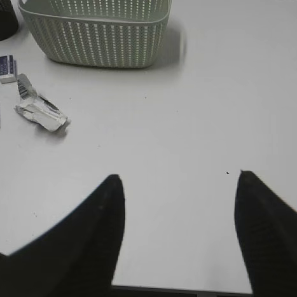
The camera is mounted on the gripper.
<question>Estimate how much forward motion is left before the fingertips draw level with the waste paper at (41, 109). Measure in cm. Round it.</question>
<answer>29</answer>
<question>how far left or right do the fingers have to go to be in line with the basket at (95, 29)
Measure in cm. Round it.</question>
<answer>11 to the left</answer>
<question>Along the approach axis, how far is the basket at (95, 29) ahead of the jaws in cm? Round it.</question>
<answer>34</answer>
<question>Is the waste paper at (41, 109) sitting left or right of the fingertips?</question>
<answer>left</answer>
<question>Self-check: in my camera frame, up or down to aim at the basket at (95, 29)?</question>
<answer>up</answer>
